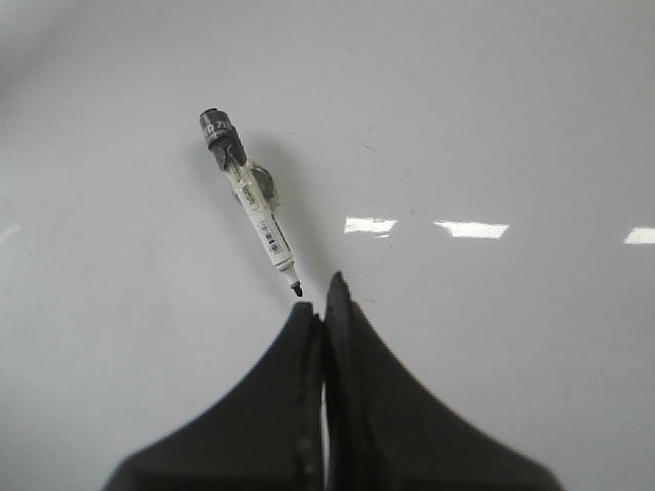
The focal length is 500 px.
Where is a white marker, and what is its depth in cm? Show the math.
Location: (221, 137)
Edges: (210, 109), (293, 261)
Span in pixels = √((293 − 210)² + (261 − 109)²) = 173 px
True span ≈ 11.4 cm
Distance = focal length × true span ÷ span in pixels = 500 × 11.4 ÷ 173 = 32.9 cm
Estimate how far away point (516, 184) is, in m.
0.365
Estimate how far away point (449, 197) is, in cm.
36.3
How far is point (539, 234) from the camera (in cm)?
36.2
